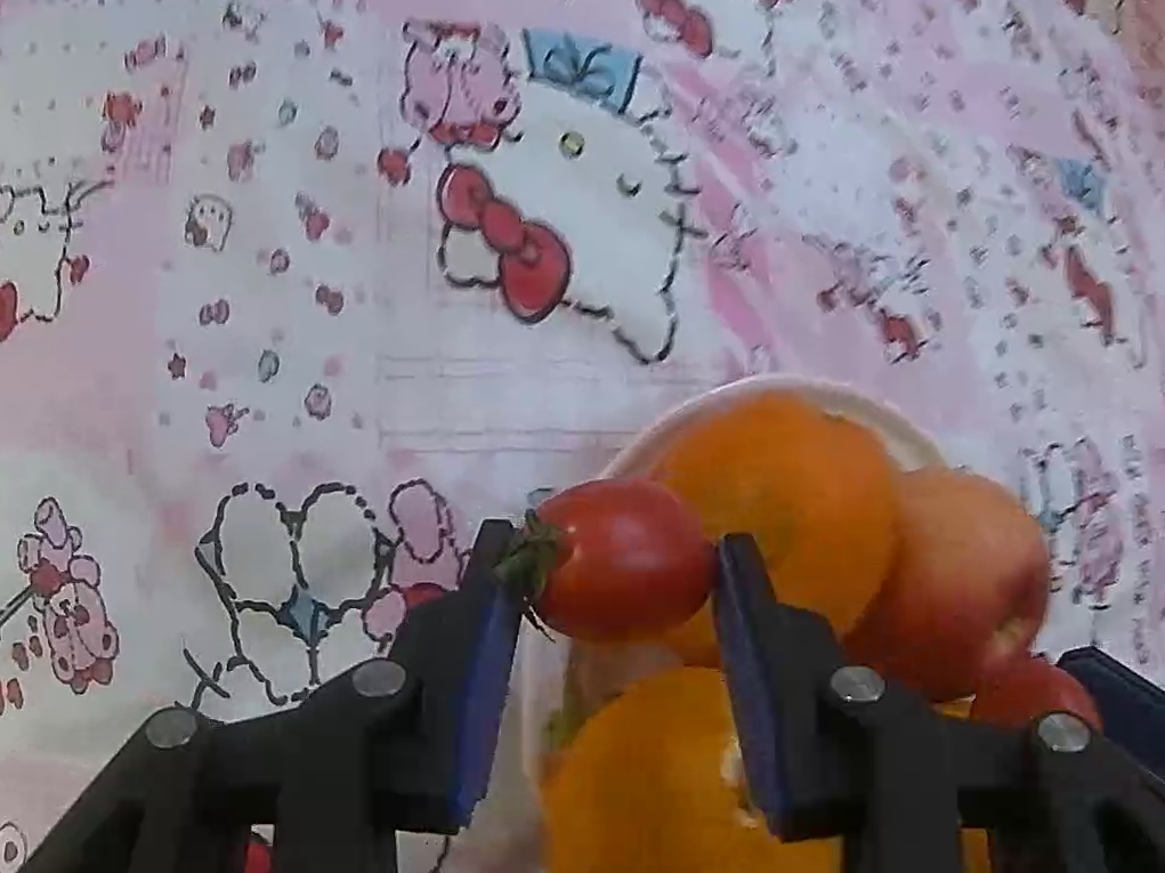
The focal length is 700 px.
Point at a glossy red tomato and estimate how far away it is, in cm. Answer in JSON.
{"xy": [625, 559], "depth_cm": 10.3}
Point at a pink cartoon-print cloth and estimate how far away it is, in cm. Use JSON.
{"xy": [383, 120], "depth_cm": 21.9}
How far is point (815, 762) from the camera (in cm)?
6.7
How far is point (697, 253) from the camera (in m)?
0.254
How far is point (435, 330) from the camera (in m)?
0.208
